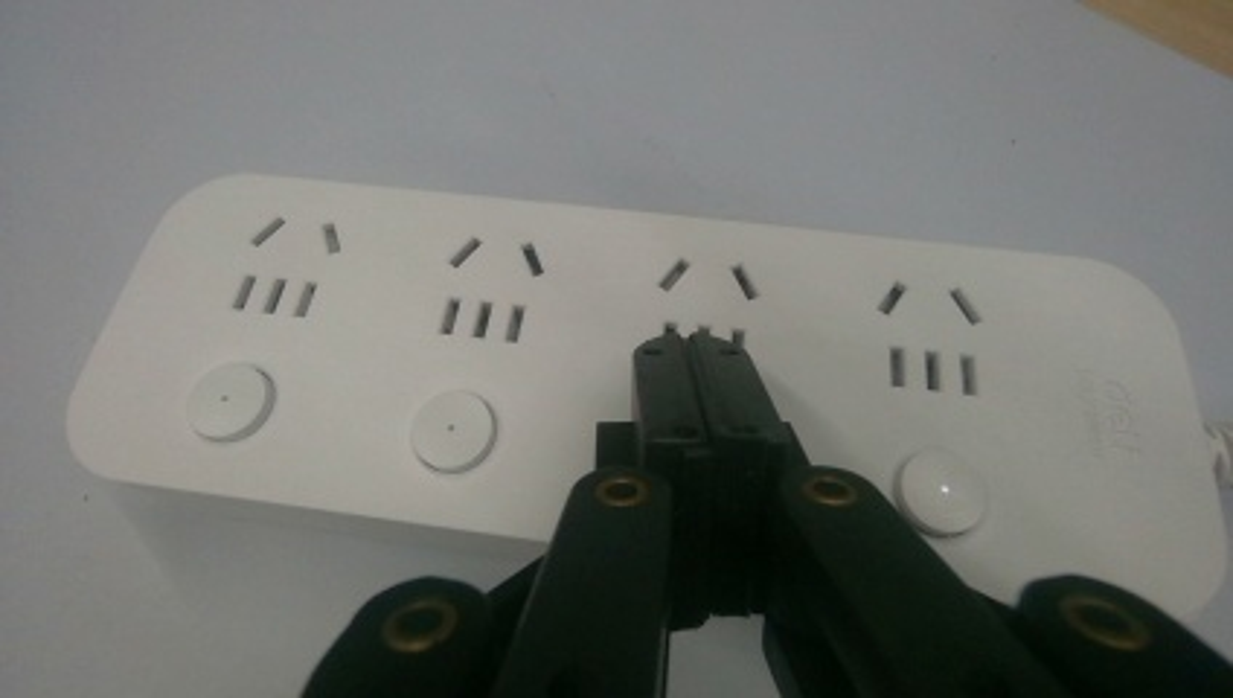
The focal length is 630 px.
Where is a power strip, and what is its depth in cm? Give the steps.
Location: (362, 359)
Endpoints: (107, 329), (1208, 447)
Apparent span = √((1208 − 107)² + (447 − 329)²) = 1107 px
Real span ≈ 20.2 cm
Distance = focal length × real span / apparent span = 630 × 20.2 / 1107 = 11.5 cm
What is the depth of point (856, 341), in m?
0.117
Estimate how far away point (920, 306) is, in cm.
12.0
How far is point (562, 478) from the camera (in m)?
0.108
